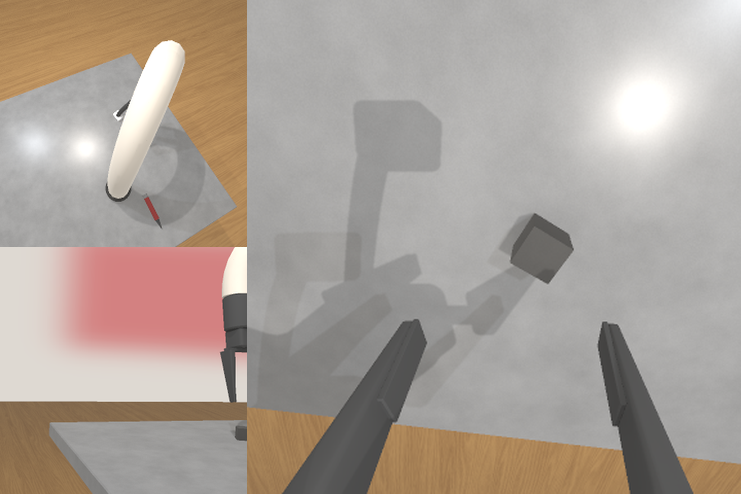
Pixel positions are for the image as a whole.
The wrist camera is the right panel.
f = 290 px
1. is the cube near (542, 248) more right than the gripper fingers
Write 1 for yes and 0 for no.
1
2. how far ahead of the gripper tips is the cube near (542, 248) along its axis
Use centimetres. Leave out the unit.
5.1
